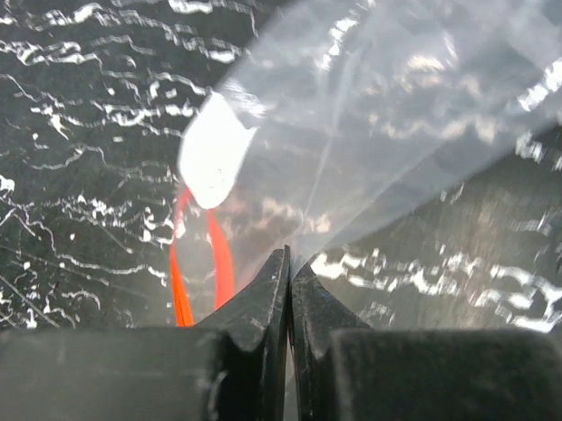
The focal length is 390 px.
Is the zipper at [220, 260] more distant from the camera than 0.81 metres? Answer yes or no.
no

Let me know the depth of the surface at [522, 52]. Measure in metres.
Estimated at 0.342 metres.

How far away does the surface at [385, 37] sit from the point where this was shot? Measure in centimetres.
About 37.2 centimetres.

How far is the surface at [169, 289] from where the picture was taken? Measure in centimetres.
33.1 centimetres.

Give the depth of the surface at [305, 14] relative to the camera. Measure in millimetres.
That's 398 millimetres.

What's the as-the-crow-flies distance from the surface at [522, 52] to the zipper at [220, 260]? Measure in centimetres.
Close to 32.4 centimetres.

